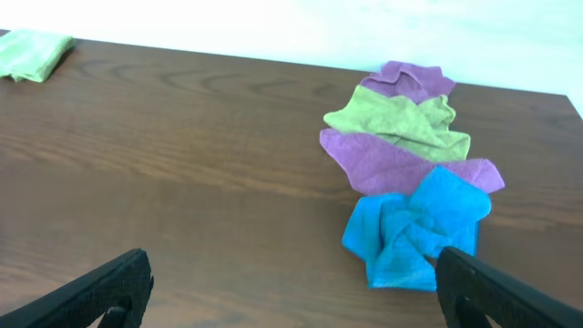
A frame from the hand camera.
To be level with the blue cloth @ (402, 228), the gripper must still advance 9.0 inches.
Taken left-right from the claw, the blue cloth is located 5.5 inches right.
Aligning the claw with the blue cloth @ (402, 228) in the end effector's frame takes 5.5 inches right and 6.1 inches down.
